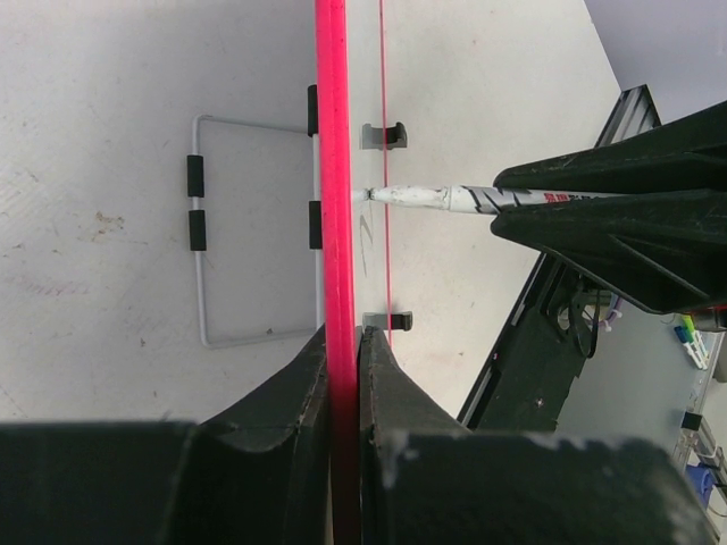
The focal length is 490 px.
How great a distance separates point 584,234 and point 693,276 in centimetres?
4.4

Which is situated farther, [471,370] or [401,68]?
[471,370]

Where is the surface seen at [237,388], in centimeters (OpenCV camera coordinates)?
(-8.7, 8.1, 34.2)

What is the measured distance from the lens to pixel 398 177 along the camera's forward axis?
427 mm

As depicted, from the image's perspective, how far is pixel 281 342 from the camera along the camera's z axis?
36.1 centimetres

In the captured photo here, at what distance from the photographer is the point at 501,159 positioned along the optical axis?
51.7 cm

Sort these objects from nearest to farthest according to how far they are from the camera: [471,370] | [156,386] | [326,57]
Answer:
[326,57]
[156,386]
[471,370]

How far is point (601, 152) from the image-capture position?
0.538ft

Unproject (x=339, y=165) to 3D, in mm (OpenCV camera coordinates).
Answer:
(-5, -21, 97)

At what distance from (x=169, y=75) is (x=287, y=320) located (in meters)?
0.18

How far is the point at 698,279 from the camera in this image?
16.9 cm

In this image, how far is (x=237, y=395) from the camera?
0.34m

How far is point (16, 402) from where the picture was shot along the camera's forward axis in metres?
0.26

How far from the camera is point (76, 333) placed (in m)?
0.28

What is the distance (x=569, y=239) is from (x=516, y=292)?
0.39 metres

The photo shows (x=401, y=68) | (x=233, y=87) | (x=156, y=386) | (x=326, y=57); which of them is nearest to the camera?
(x=326, y=57)

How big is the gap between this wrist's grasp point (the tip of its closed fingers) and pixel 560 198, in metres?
0.09

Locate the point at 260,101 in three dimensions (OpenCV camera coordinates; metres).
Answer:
(-0.072, -0.120, 0.347)

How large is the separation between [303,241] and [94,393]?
0.557ft

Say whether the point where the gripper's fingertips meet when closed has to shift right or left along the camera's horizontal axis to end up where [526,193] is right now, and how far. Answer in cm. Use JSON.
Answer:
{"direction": "right", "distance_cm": 6.1}

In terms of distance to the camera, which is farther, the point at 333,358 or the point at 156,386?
the point at 156,386

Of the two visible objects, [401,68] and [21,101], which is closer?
[21,101]

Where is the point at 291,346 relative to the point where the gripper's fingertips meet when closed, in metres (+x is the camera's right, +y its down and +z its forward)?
(-0.050, 0.037, 0.218)

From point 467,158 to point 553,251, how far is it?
0.32m

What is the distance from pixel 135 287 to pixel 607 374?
62.3 centimetres

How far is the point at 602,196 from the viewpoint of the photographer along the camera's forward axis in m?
0.17

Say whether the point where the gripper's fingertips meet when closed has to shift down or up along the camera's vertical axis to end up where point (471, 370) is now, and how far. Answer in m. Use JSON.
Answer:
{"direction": "down", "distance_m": 0.081}
